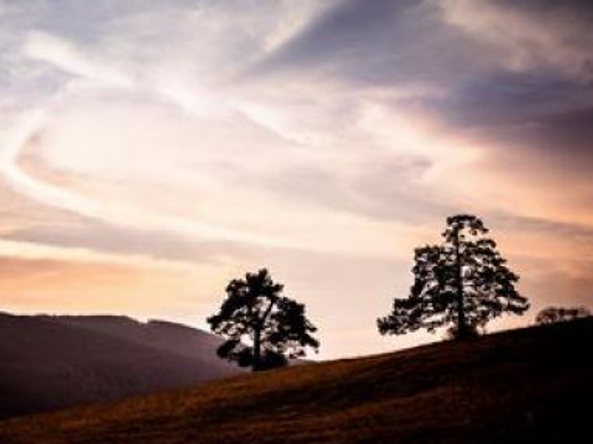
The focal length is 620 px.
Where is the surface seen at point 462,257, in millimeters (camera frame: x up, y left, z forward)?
(-2983, -13535, 55053)

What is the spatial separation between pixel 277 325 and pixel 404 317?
13.8m

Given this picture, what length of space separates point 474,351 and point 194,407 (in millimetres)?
17124

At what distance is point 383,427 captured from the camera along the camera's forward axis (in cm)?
2477

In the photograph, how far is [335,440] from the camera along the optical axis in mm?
24097

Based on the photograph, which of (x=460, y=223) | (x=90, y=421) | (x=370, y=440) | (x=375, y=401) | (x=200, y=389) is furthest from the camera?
(x=460, y=223)

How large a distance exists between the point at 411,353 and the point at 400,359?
10.2 ft

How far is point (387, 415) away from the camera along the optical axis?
89.0ft

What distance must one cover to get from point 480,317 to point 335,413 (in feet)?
91.4

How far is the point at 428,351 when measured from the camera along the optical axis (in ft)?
144

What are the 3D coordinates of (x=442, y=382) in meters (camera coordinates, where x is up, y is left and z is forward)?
(-8.08, -7.11, 32.85)

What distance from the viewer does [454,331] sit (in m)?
55.0

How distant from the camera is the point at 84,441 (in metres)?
30.6

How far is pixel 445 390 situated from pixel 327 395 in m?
7.19

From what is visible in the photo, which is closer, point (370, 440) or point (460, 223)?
point (370, 440)

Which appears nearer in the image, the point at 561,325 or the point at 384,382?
the point at 384,382

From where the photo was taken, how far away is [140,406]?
41494 millimetres

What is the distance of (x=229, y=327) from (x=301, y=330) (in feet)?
23.6

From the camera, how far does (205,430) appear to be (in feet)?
97.9

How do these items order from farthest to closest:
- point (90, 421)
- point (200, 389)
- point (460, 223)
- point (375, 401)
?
1. point (460, 223)
2. point (200, 389)
3. point (90, 421)
4. point (375, 401)

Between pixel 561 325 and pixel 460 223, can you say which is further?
pixel 460 223

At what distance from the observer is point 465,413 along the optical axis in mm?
24206

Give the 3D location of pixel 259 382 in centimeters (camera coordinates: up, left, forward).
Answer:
(-1133, 268, 4378)
